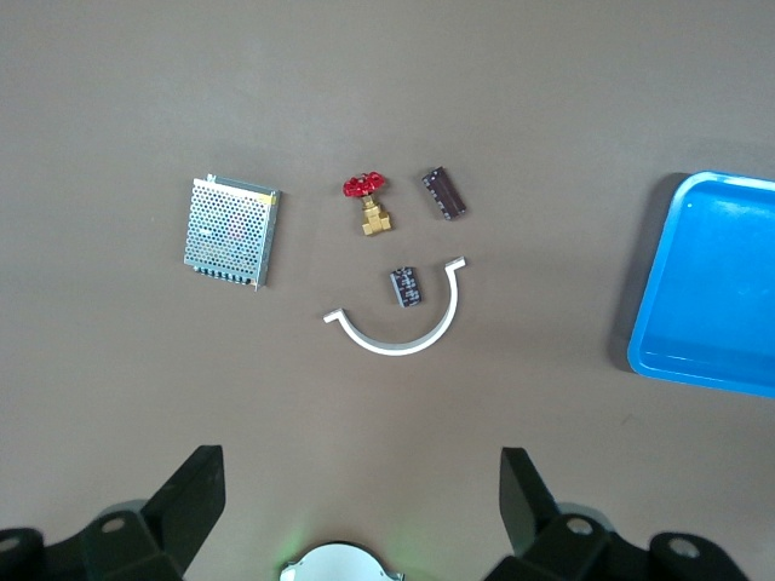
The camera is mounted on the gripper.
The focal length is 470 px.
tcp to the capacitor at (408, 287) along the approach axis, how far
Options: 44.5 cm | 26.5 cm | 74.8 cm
44.5 cm
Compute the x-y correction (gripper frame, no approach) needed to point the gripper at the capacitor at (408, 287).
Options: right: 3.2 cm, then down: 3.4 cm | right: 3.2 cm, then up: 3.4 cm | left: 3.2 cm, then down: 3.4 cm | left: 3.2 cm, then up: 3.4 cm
right: 3.2 cm, then up: 3.4 cm
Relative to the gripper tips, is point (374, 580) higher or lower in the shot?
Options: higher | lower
lower
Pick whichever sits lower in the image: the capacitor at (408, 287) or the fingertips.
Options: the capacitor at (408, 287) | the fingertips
the fingertips
